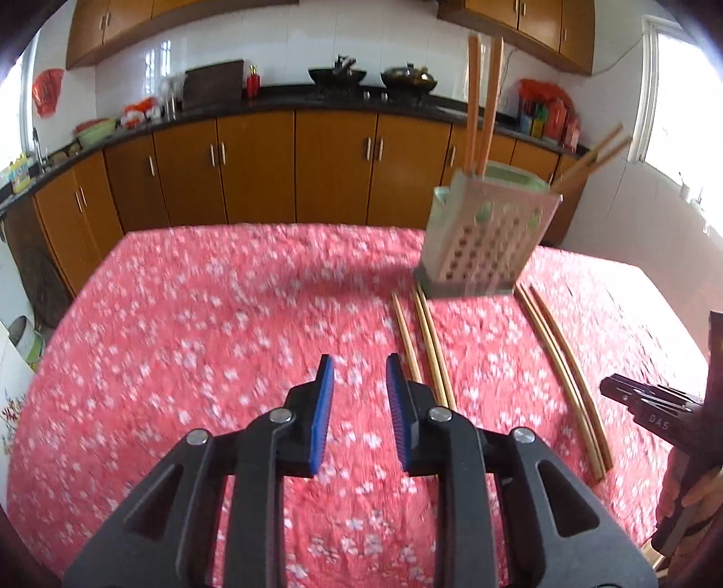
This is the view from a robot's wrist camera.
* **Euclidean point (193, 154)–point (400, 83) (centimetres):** 113
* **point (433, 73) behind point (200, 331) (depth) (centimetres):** 113
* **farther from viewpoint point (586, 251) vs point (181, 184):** point (586, 251)
